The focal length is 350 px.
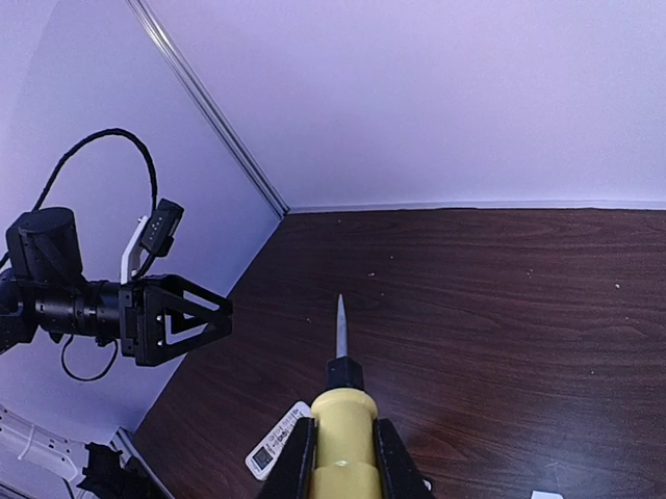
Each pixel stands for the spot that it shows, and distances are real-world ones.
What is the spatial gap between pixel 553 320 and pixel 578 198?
25.2 centimetres

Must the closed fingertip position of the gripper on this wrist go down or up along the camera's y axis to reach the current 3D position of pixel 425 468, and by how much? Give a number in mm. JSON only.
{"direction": "down", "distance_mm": 208}

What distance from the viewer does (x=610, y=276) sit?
395 millimetres

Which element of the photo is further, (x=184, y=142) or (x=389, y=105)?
(x=184, y=142)

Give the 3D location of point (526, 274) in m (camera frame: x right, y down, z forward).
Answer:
(0.281, 0.041, 0.476)

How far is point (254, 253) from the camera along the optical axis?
94.5cm

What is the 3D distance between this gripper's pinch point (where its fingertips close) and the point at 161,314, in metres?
0.22

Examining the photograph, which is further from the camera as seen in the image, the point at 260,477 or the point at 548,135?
the point at 548,135

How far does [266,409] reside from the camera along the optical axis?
1.717 ft

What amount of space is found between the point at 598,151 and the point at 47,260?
0.72m

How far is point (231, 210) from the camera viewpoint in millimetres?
879

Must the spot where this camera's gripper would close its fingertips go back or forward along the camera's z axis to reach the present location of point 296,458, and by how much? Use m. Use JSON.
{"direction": "back", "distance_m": 0.023}

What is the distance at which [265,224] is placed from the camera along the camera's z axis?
97.0 centimetres

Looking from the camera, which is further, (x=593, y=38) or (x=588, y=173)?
(x=588, y=173)

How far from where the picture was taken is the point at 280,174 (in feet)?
2.93

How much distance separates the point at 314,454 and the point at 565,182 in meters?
0.61

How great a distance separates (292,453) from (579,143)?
1.933 feet

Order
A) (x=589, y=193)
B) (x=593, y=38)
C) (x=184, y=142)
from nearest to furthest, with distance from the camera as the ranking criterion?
1. (x=593, y=38)
2. (x=589, y=193)
3. (x=184, y=142)

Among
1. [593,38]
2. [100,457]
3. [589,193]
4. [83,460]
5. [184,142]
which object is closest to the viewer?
[593,38]

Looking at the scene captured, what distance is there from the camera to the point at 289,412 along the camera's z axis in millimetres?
476

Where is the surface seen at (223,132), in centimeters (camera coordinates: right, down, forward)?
(-29.1, -29.1, 83.2)

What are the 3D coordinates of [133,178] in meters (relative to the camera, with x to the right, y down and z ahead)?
(-0.445, -0.150, 0.671)

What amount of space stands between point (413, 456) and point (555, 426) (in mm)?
173

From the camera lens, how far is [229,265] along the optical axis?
2.871 feet

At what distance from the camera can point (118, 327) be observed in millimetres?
279

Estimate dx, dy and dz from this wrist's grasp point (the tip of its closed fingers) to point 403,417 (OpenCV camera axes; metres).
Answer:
(0.083, 0.166, 0.325)

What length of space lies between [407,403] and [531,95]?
0.48 metres
